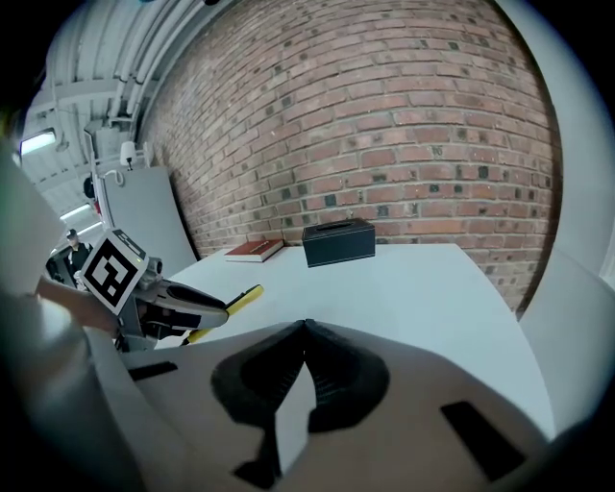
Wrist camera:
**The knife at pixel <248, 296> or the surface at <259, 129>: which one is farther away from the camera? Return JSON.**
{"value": "surface at <259, 129>"}

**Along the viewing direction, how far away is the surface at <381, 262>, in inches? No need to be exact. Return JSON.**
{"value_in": 14}

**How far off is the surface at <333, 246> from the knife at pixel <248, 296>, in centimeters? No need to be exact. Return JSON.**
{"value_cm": 26}

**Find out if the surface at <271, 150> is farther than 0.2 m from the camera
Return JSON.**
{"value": true}

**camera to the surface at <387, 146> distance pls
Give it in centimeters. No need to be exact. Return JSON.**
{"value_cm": 35}

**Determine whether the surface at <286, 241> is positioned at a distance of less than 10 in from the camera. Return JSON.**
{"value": false}

